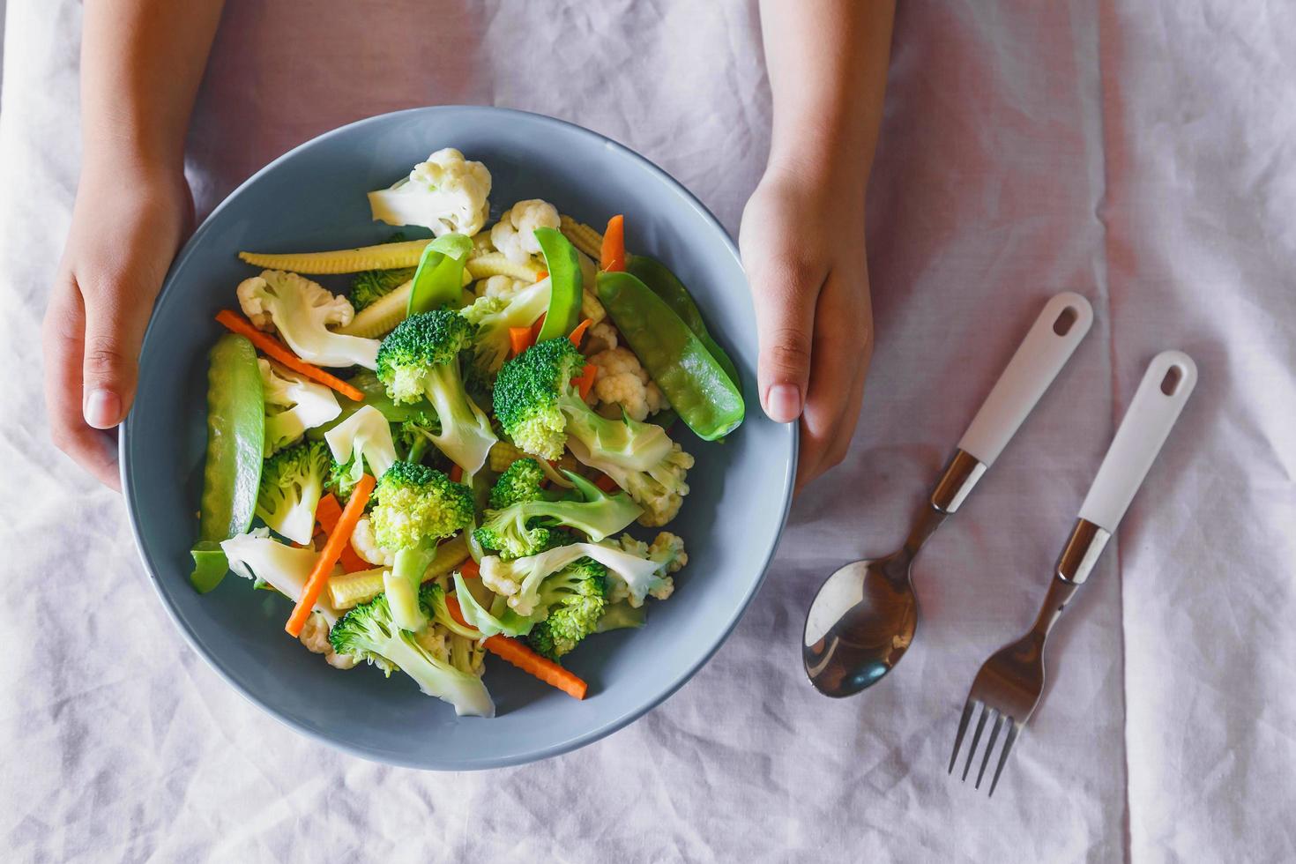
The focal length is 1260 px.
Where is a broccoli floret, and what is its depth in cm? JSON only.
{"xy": [586, 432], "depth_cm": 43.5}
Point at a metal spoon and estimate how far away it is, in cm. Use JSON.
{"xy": [882, 587], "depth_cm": 48.8}
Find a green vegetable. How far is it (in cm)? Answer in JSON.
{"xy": [228, 455], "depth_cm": 44.1}
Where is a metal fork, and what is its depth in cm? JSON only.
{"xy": [1077, 561], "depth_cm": 48.8}
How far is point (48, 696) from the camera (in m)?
0.482
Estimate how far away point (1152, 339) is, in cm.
50.6
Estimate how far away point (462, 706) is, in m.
0.443
